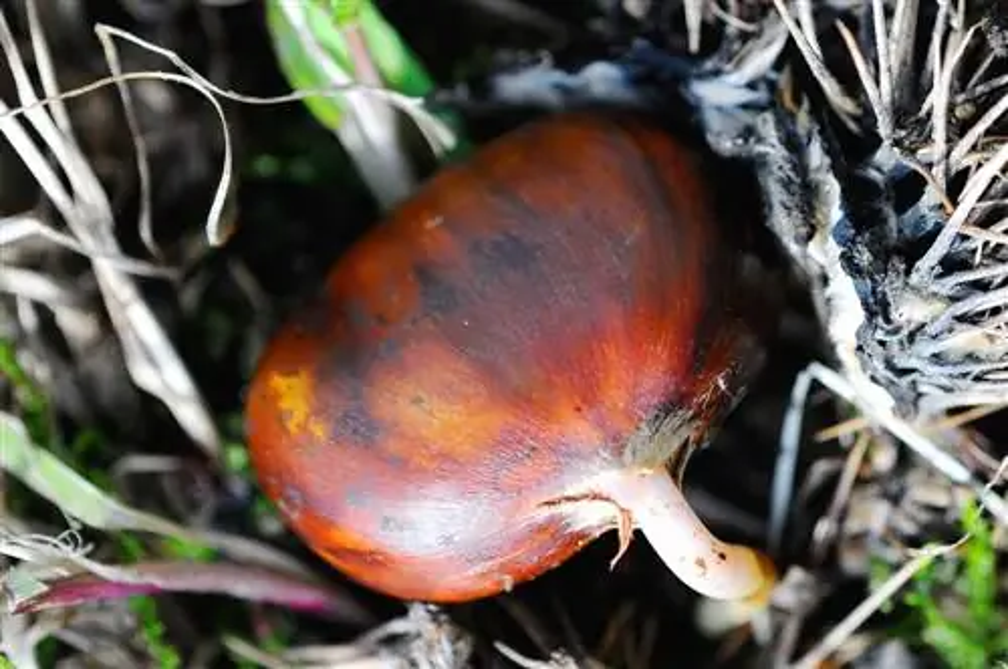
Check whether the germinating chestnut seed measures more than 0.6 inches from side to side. yep
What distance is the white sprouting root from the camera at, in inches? around 4.4 inches
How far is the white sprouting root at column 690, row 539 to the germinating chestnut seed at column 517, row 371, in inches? around 0.5 inches
